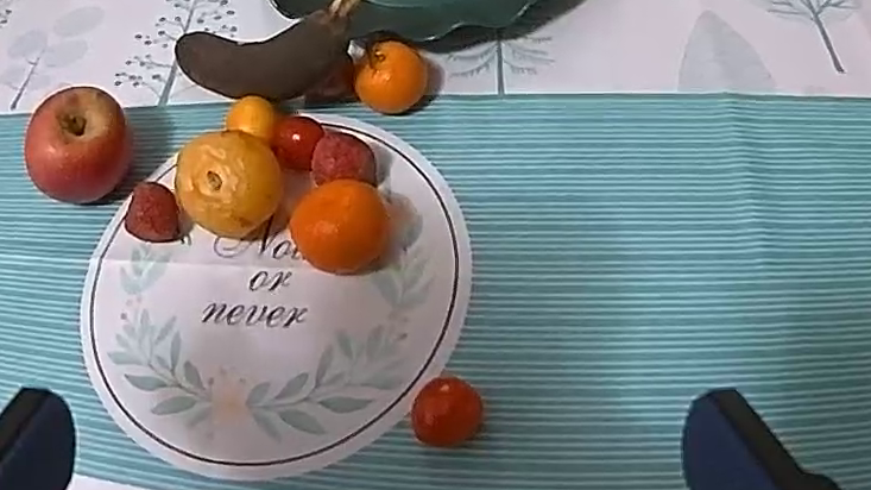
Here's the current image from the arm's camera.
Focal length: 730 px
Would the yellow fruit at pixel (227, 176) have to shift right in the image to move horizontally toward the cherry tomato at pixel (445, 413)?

yes

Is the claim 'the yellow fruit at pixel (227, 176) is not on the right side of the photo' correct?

yes

